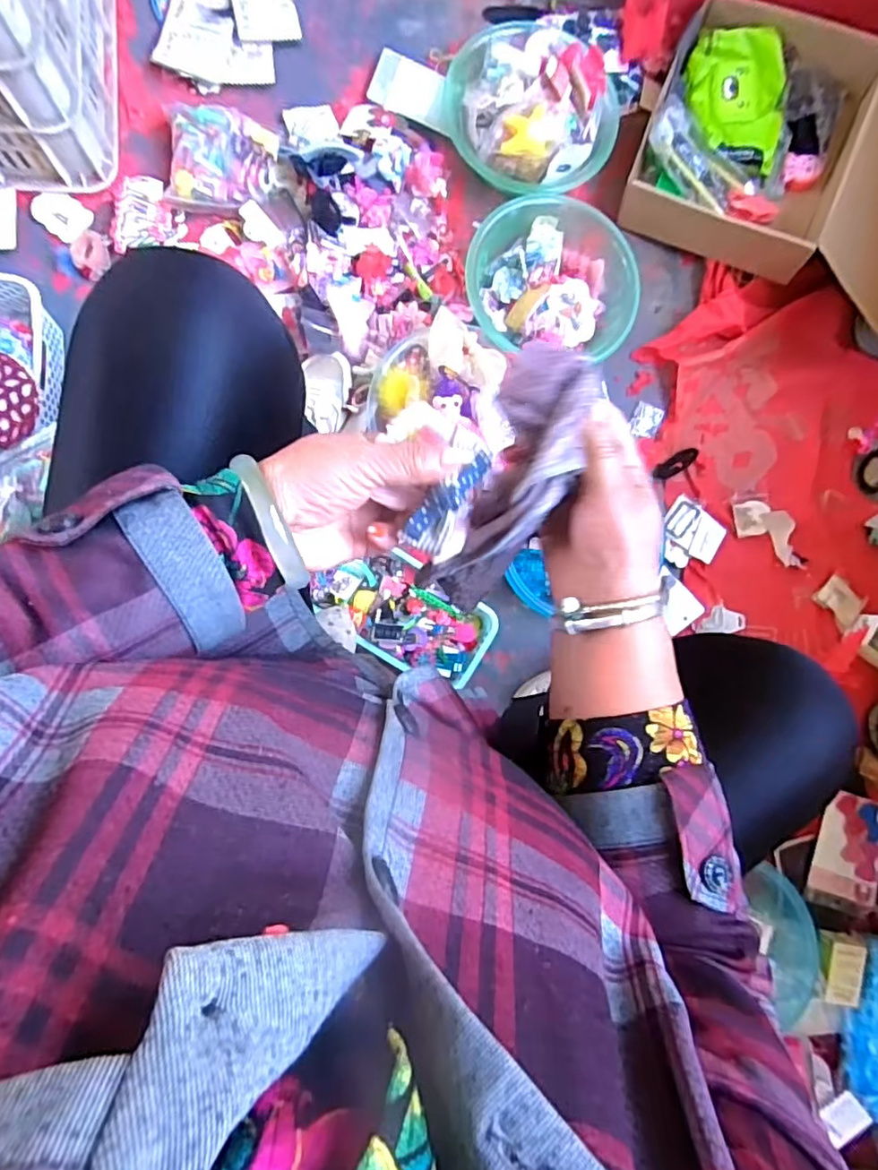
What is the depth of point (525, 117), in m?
0.751
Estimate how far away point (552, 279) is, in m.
0.787
